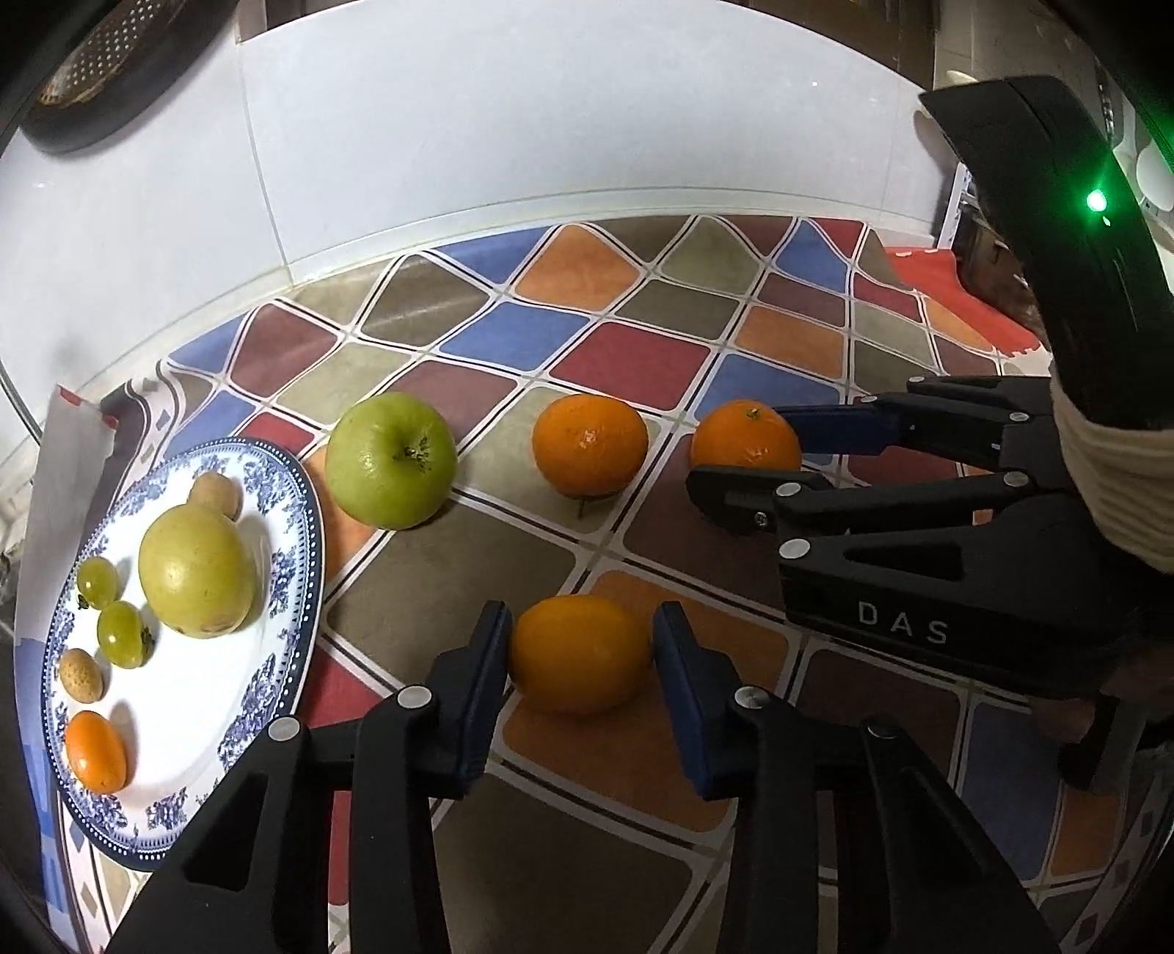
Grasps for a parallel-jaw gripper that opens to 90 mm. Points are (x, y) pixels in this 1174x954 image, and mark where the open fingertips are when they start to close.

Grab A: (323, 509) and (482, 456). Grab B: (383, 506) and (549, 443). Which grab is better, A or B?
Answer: A

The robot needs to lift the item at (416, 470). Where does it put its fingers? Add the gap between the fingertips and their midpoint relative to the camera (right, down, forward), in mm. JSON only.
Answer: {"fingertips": [[325, 536], [471, 432]], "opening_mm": 70, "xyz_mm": [-68, -6, 159]}

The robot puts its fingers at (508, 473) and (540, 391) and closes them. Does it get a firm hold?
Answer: No

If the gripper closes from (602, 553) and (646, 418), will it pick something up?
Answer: Yes

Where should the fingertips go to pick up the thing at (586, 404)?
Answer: [[501, 473], [682, 463]]

